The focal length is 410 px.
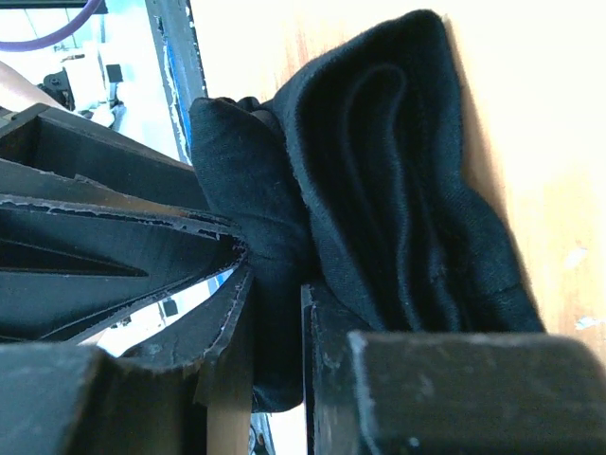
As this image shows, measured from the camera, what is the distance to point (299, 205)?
0.120 meters

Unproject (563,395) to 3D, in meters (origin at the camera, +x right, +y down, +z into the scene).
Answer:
(0.020, 0.013, 0.031)

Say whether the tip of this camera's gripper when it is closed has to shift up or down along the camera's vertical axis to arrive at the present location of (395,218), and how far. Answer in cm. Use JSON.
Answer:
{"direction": "up", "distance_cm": 1.9}

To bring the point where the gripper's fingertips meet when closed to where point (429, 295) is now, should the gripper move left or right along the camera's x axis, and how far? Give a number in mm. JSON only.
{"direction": "right", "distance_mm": 35}

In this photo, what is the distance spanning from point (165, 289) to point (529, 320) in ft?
0.336

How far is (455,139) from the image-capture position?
0.079 meters

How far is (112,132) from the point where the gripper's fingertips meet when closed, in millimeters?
90

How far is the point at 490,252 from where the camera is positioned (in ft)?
0.257

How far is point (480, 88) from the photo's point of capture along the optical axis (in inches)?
2.91

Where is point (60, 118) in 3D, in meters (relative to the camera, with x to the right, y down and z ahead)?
(-0.094, -0.042, 0.154)

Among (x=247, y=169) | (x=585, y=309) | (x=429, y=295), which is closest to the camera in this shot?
(x=585, y=309)

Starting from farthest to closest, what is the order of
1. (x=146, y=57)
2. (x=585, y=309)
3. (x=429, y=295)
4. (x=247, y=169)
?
(x=146, y=57) → (x=247, y=169) → (x=429, y=295) → (x=585, y=309)

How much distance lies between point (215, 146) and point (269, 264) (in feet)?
0.125

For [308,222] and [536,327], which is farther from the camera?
[308,222]

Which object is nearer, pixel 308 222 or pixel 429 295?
pixel 429 295

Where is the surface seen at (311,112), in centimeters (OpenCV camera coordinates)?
(0.2, -2.6, 9.2)

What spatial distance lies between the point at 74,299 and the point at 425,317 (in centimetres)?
10.4

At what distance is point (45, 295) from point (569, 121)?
138mm

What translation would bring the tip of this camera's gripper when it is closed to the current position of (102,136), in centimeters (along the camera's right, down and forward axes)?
(-7.0, -5.3, 0.7)

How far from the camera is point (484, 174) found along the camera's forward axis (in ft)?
0.255

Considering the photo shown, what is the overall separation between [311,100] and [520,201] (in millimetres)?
48

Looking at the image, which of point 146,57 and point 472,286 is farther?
point 146,57

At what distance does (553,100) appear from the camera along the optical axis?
63 millimetres

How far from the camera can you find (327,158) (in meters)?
0.094

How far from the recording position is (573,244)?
0.066m

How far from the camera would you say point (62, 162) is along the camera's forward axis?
0.155m
